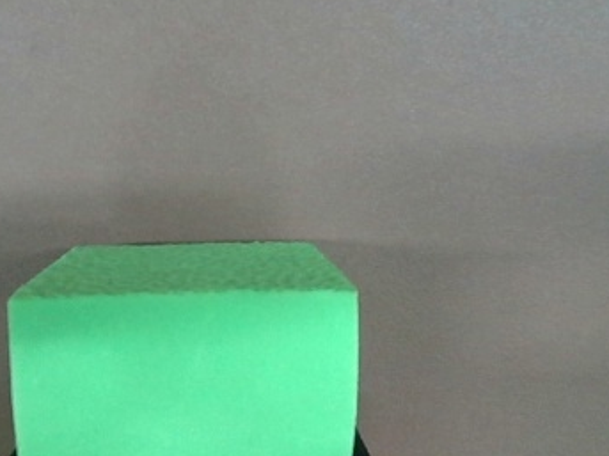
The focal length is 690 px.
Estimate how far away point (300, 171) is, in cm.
18.6
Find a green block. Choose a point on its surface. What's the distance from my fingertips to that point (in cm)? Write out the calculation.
Where the fingertips would meet: at (194, 435), depth ≈ 16.4 cm
Green block: at (187, 373), depth ≈ 11.7 cm
Ahead = object depth - fingertip depth = 11.7 - 16.4 = -4.7 cm
Right of the fingertips ≈ 0.2 cm
Down from the fingertips ≈ -2.8 cm
Straight-line distance = √(ahead² + right² + down²) = √((-4.7)² + 0.2² + (-2.8)²) = 5.5 cm
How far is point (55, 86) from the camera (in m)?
0.184
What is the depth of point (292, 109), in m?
0.184
